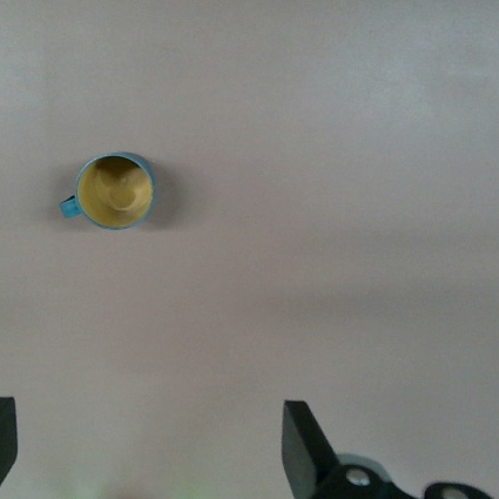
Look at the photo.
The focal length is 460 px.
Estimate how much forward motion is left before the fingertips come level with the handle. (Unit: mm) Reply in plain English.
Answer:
Projected onto the approach axis, the distance from the fingertips to the handle comes to 349 millimeters.
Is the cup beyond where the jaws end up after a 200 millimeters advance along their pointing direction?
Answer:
yep
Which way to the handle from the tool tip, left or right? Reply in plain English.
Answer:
The handle is positioned to the gripper's left.
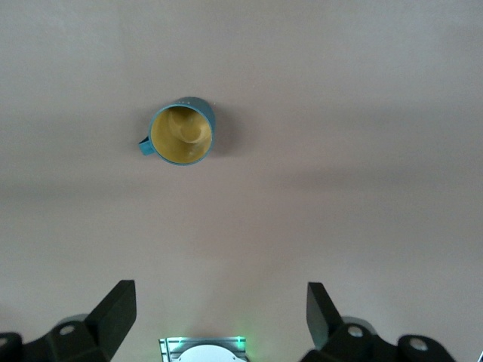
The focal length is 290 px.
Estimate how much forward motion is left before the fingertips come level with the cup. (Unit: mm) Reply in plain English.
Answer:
Projected onto the approach axis, the distance from the fingertips to the cup comes to 318 millimeters.
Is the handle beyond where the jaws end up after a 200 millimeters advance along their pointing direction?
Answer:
yep
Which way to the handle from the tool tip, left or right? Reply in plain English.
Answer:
The handle is positioned to the gripper's left.
